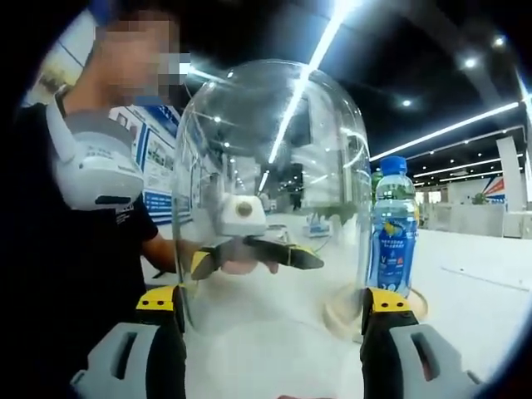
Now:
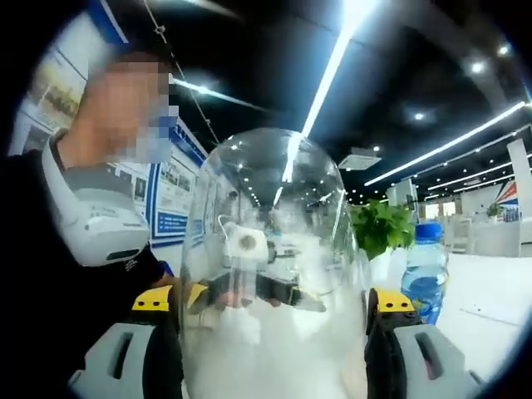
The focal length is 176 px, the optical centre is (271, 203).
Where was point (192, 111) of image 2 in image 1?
[180, 93]
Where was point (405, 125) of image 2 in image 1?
[392, 111]
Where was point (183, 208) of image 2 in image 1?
[169, 188]
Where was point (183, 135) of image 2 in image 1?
[169, 115]
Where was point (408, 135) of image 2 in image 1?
[395, 121]
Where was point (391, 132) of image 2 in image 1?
[378, 117]
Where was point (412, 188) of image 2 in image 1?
hidden
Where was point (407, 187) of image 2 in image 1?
hidden
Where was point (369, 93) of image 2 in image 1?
[357, 78]
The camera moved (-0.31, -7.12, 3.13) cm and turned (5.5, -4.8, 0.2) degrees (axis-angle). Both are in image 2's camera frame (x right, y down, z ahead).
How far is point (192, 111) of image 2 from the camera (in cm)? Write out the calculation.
Match in image 1: (180, 93)
Lens distortion: too large to triangulate
Depth by eye ≈ 240.6 cm
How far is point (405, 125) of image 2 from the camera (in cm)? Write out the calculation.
Match in image 1: (392, 111)
Lens distortion: too large to triangulate
Depth by eye ≈ 223.1 cm
